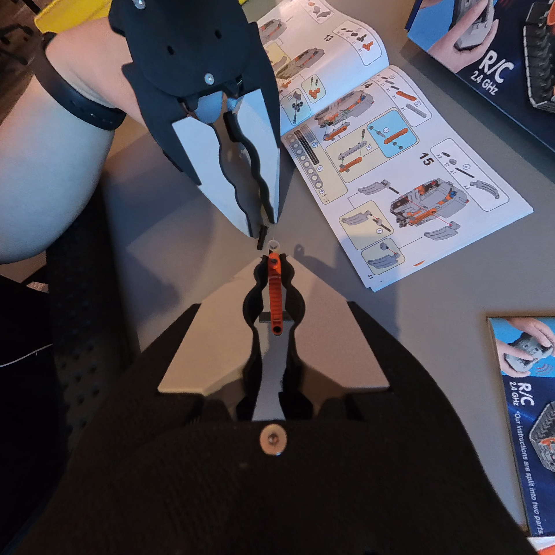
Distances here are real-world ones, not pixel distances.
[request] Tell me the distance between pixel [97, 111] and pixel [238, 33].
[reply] 15.0 centimetres
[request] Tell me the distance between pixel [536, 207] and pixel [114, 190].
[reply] 43.6 centimetres
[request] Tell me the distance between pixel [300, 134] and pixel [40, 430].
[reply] 40.8 centimetres
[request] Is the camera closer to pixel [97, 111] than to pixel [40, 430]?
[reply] yes
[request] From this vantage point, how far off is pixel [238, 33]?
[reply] 14.4 centimetres
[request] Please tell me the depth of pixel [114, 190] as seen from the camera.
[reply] 31.3 centimetres
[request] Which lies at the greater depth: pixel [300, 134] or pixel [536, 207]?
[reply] pixel [300, 134]
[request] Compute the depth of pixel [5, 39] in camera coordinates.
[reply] 234.8 centimetres
